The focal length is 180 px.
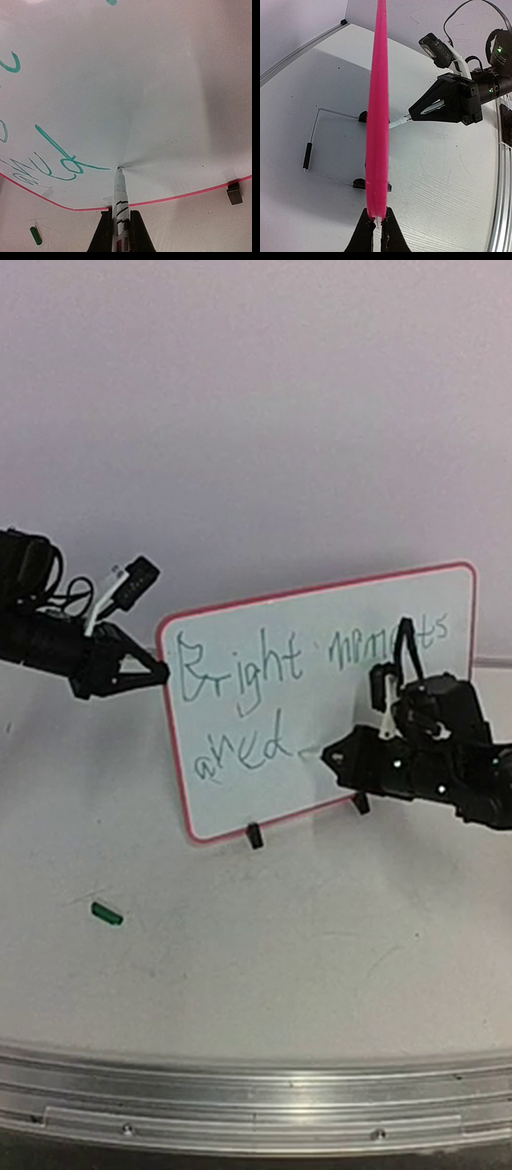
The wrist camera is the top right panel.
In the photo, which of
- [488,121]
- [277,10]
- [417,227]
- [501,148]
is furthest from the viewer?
[488,121]

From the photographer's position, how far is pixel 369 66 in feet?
1.770

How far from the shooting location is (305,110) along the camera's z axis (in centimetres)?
39.4

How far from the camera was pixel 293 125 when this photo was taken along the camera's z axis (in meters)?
0.364

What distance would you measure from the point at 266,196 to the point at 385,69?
0.340 metres

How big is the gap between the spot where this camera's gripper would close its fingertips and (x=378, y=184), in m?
0.049

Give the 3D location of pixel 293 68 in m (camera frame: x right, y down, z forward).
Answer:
(-0.270, -0.168, 0.456)

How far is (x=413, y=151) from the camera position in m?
0.412

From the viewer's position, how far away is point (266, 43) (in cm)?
39.1

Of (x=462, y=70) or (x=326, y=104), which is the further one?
(x=326, y=104)

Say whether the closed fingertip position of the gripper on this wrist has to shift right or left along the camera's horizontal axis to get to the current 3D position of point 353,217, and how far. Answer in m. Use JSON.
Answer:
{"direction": "left", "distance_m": 0.055}

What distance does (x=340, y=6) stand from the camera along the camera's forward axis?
0.626 m

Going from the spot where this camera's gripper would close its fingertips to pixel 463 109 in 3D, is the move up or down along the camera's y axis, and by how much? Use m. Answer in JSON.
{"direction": "up", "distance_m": 0.075}

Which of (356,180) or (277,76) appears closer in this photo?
(356,180)

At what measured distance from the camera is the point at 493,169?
45.2 cm

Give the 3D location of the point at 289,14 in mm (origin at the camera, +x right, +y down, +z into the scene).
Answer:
(-285, -331, 404)

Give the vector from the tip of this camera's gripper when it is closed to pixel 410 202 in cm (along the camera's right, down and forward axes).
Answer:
(5.4, 10.7, 24.9)

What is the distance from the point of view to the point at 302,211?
27.7 centimetres

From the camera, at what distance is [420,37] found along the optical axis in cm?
66.0

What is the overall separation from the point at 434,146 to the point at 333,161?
247 millimetres

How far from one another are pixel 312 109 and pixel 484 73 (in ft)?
1.218

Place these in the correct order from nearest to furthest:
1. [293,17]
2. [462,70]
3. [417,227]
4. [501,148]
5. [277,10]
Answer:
[462,70] → [417,227] → [277,10] → [293,17] → [501,148]

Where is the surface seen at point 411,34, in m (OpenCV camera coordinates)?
(0.107, -0.373, 0.665)

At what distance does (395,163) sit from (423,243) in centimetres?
18.3

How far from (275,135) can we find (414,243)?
364mm

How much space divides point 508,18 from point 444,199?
63.8 centimetres
